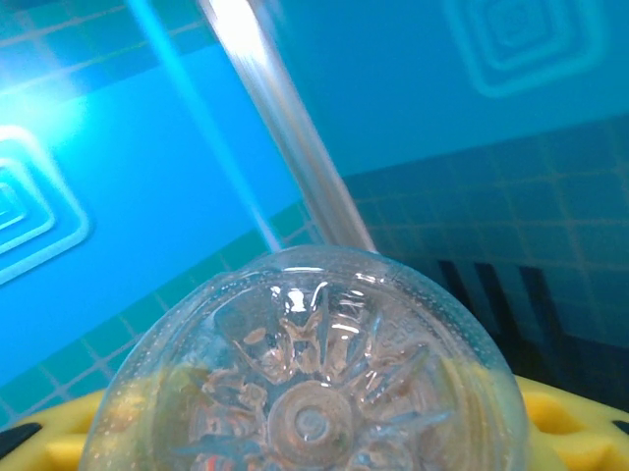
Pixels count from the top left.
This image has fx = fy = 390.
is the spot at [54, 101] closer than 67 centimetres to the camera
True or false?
true
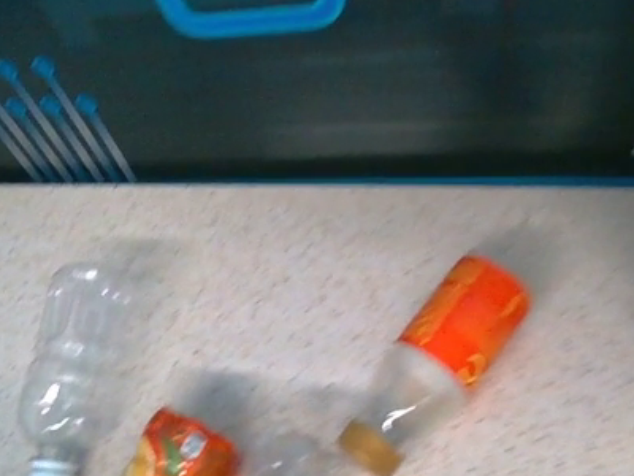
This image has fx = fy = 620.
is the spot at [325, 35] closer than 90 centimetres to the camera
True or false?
true
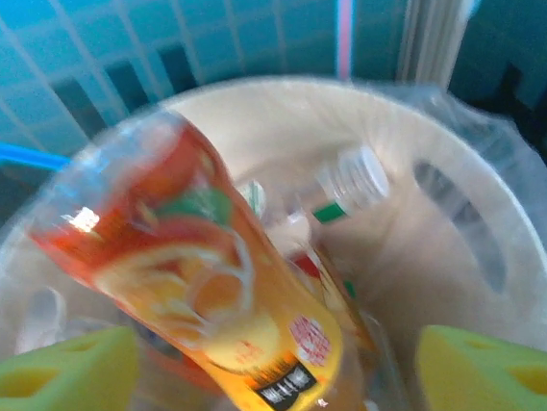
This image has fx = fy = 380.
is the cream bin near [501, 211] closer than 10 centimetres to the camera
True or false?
false
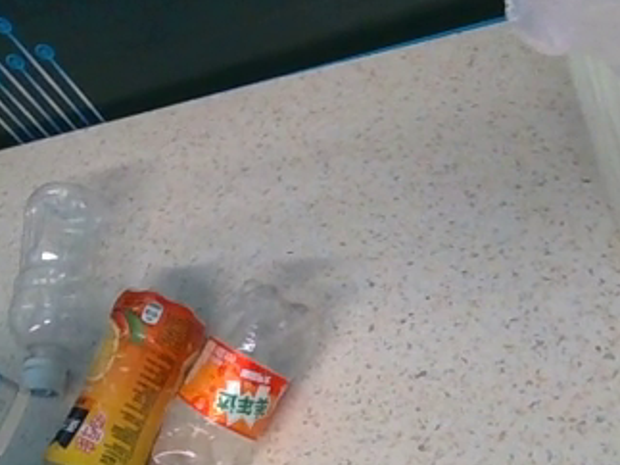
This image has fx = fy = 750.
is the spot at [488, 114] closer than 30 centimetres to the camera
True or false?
false
